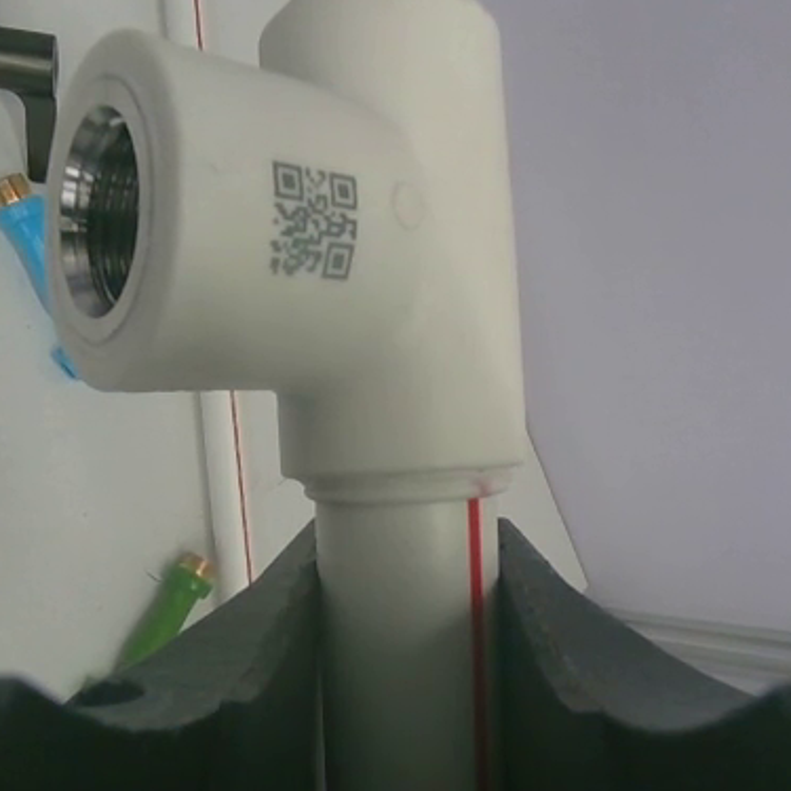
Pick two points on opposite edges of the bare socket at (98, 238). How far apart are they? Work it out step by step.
Physical span ≈ 2.2 cm
Opposite edges: (98, 110), (98, 315)
Span in pixels = 315 − 110 = 205 px
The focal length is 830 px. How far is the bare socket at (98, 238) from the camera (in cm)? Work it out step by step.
Depth = focal length × physical span ÷ span in pixels = 830 × 2.2 ÷ 205 = 8.9 cm
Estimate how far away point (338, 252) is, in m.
0.092
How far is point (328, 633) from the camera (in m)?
0.108
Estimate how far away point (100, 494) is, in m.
0.470
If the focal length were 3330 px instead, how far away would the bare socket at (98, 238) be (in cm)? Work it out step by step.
Depth = focal length × physical span ÷ span in pixels = 3330 × 2.2 ÷ 205 = 35.7 cm
